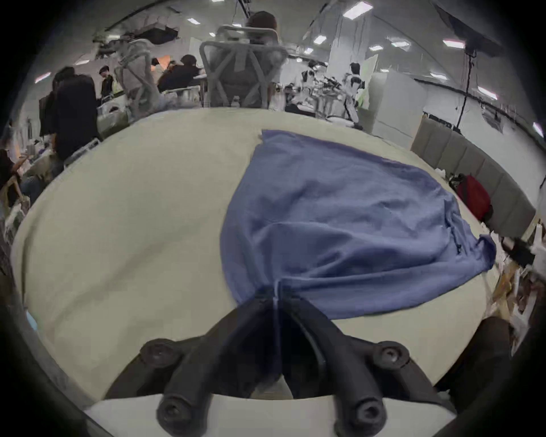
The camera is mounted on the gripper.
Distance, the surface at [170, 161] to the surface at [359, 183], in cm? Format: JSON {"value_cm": 34.4}
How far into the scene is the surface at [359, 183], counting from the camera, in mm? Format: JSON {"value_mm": 257}
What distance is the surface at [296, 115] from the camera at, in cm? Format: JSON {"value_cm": 78.5}
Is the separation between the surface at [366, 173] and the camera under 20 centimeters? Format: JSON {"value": false}
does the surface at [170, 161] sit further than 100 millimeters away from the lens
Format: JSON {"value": true}
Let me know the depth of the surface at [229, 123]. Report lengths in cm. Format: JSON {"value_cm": 47.4}
